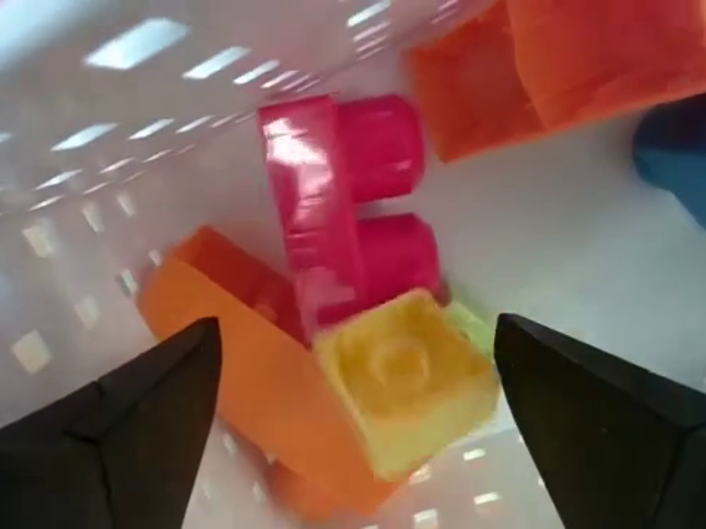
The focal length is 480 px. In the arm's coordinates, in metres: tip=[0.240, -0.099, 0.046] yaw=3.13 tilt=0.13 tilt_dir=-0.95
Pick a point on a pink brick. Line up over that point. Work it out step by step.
Pink brick: at (341, 207)
Going straight down, the gripper lands at: (370, 345)
Error right in the picture ≈ -0.007 m
Error up in the picture ≈ 0.030 m
Picture right, in the arm's axes = (cos(yaw), sin(yaw)) = (cos(3.13), sin(3.13)) = (-1.000, 0.012)
Picture up, in the arm's axes = (-sin(yaw), cos(yaw)) = (-0.012, -1.000)
Move = error right × picture right + error up × picture up = -0.007 × (-1.000, 0.012) + 0.030 × (-0.012, -1.000) = (0.007, -0.030) m
Goal = tip + move = (0.240, -0.099) + (0.007, -0.030) = (0.247, -0.129) m
Length of the move = √(0.007² + (-0.030)²) = 0.031 m
Already lined up (within 0.02 m)? 0.031 ≥ 0.02, so no
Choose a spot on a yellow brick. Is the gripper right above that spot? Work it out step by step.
Yellow brick: at (408, 384)
Going straight down, the gripper lands at: (370, 345)
Error right in the picture ≈ 0.008 m
Error up in the picture ≈ -0.007 m
Picture right, in the arm's axes = (cos(yaw), sin(yaw)) = (cos(3.13), sin(3.13)) = (-1.000, 0.012)
Picture up, in the arm's axes = (-sin(yaw), cos(yaw)) = (-0.012, -1.000)
Move = error right × picture right + error up × picture up = 0.008 × (-1.000, 0.012) + (-0.007) × (-0.012, -1.000) = (-0.008, 0.007) m
Goal = tip + move = (0.240, -0.099) + (-0.008, 0.007) = (0.232, -0.092) m
Length of the move = √((-0.008)² + 0.007²) = 0.011 m
Lined up (within 0.02 m)? 0.011 < 0.02, so yes
